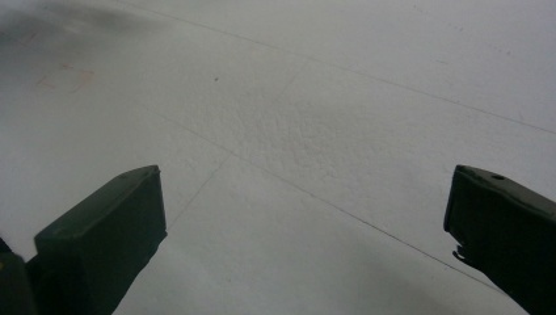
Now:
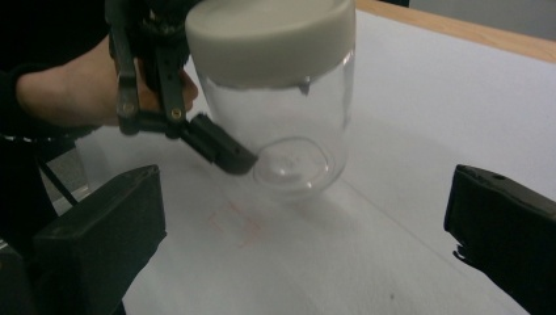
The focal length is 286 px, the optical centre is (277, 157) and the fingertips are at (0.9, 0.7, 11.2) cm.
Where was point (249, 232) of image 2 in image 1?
[83, 79]
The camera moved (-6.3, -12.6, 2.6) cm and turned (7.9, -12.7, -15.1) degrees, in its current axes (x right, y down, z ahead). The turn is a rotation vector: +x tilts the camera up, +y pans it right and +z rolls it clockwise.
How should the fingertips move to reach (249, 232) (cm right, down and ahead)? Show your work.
In image 1: (83, 79)
Lens distortion: small
Corrected for the turn = (83, 79) rotated by (-7.9, 12.7, 15.1) degrees = (186, 92)
Shift in y = 92 − 232 = -140 px
Pixels from centre = 92 − 157 = -65 px
Depth = (focal length × move down − pixels from centre × move ahead) ÷ shift = (286 × (-12.6) − (-65) × 2.6) ÷ (-140) = (-3603.6 − (-169)) ÷ (-140) = -3434.6 ÷ (-140) = 24.5 cm
Right of the camera = (x − centre x) × depth ÷ focal length = (249 − 277) × 24.5 ÷ 286 = -2.4 cm
Down from the camera = (y − centre y) × depth ÷ focal length = (232 − 157) × 24.5 ÷ 286 = 6.4 cm
From the fingertips = (right, down, depth) − fingertips = (-2.4, 6.4, 24.5) − (0.9, 0.7, 11.2) = (-3.3, 5.7, 13.3) cm
Would the fingertips close on that exact spot? no
